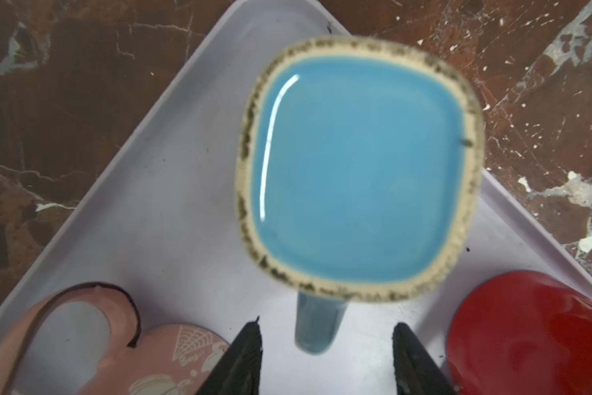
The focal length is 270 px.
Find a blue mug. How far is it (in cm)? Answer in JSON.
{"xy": [363, 142], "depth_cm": 5.6}
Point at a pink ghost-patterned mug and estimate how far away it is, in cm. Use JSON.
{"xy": [155, 367], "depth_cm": 13.1}
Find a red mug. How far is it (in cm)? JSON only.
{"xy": [550, 362], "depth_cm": 11.0}
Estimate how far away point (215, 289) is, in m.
0.17
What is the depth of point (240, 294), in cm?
16.5
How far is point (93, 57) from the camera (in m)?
0.15
